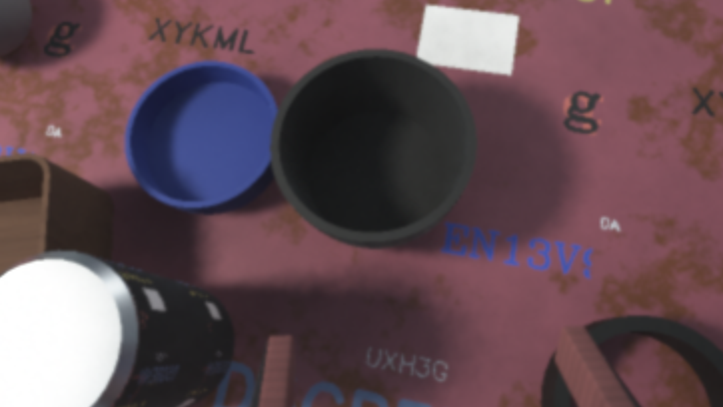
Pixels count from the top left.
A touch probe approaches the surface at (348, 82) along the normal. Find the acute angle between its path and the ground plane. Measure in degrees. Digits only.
6

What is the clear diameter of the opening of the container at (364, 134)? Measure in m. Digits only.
0.094

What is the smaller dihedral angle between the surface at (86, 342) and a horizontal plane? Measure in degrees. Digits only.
0

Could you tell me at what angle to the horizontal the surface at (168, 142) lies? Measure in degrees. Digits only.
0

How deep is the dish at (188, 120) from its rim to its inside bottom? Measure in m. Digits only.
0.019

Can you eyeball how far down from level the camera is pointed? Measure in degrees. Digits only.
75

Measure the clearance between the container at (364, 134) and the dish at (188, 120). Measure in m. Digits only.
0.008

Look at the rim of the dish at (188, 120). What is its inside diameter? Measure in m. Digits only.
0.085

